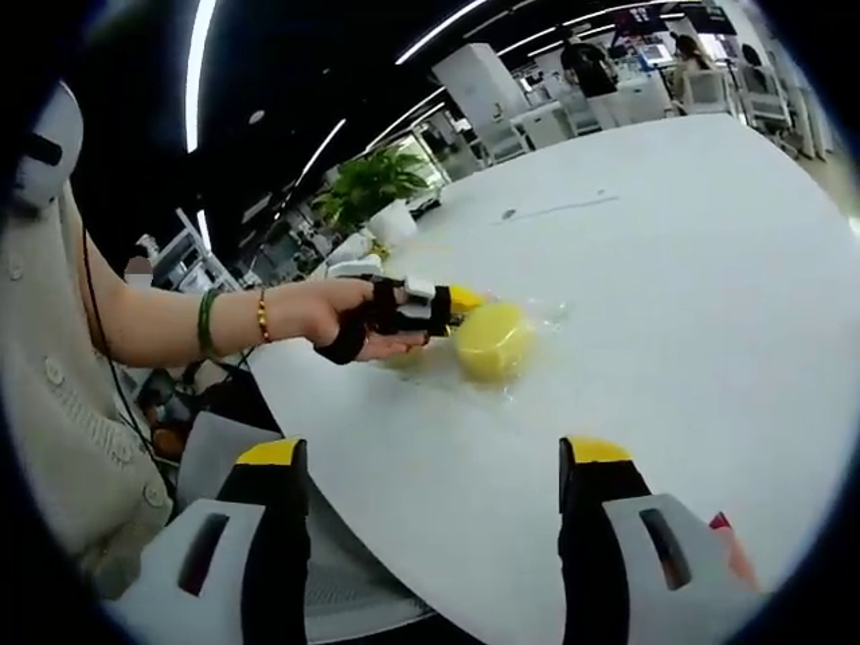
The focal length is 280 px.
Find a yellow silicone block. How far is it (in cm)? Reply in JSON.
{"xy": [493, 339], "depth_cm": 26.1}
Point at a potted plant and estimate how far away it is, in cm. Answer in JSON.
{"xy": [371, 187], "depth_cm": 78.8}
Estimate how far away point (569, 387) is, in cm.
21.7
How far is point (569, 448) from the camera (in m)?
0.093
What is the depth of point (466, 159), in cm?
465.5
